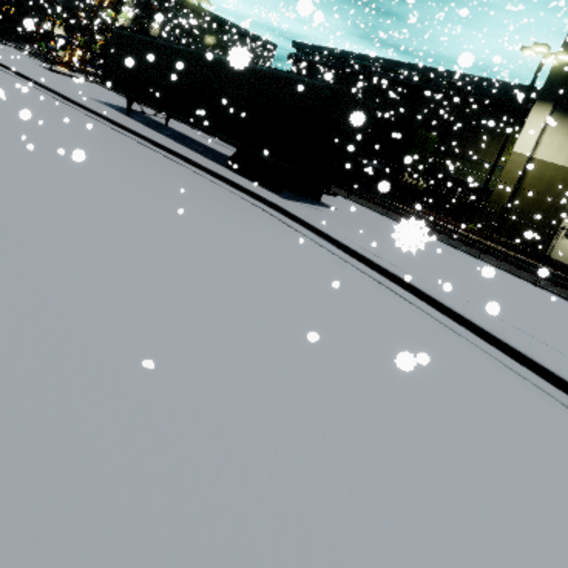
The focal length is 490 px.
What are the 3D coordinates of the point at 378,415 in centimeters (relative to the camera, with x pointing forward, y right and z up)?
(539, 96, -134)

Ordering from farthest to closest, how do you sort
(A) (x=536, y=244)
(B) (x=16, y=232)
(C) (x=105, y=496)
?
(A) (x=536, y=244), (B) (x=16, y=232), (C) (x=105, y=496)

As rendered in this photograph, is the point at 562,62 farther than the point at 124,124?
Yes

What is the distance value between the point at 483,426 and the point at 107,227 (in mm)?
5972

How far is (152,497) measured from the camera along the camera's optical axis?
330 centimetres

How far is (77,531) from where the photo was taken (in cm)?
287

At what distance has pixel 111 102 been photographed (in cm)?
2601

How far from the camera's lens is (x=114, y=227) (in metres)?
7.90

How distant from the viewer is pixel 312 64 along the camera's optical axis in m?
50.3

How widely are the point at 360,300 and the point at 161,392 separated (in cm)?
534

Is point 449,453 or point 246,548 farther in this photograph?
point 449,453

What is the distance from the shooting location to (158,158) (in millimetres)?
15788

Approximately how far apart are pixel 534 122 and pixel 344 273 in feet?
80.4

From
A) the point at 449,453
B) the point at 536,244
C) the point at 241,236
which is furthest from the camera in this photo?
the point at 536,244

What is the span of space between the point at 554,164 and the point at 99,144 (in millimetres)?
25579

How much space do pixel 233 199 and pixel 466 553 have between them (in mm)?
10986

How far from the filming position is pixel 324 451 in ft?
14.7

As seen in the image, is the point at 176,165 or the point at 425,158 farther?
the point at 425,158

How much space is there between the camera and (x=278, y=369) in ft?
18.1

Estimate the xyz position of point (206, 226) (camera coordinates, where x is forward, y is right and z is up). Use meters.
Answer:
(9.99, -1.62, 1.22)

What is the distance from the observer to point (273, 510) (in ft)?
11.9

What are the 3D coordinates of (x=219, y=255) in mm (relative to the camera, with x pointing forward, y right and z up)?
(8512, -1131, 525)

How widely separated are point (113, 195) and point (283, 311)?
4778mm
